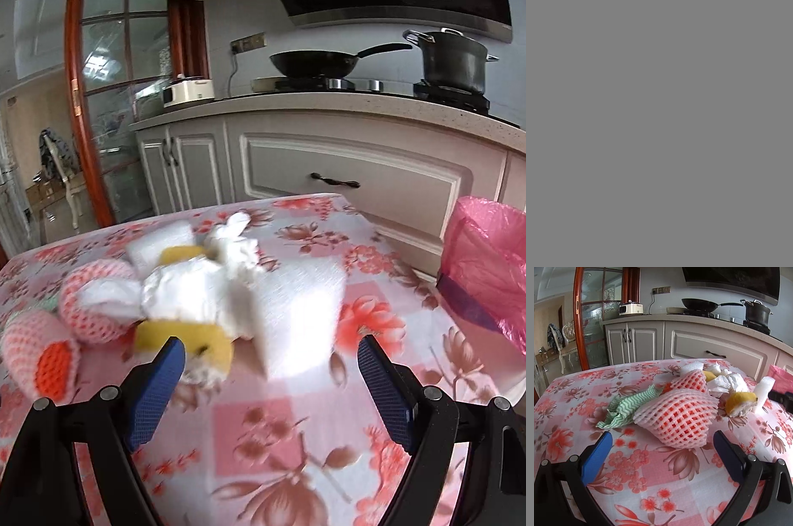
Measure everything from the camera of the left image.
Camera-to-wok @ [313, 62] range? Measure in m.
0.616
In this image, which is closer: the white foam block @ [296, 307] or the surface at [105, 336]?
white foam block @ [296, 307]
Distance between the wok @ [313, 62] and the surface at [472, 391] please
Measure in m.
0.857
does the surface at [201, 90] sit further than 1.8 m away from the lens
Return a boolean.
false
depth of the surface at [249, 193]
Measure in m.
0.803
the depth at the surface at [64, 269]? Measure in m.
0.348
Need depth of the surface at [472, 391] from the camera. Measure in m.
0.141
